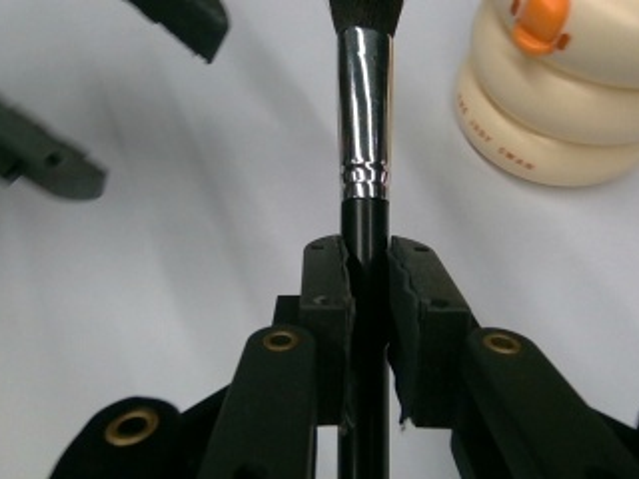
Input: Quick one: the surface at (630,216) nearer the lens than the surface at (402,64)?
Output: Yes.
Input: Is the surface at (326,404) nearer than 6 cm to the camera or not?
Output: No.
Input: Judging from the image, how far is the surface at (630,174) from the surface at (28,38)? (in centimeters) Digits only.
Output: 37
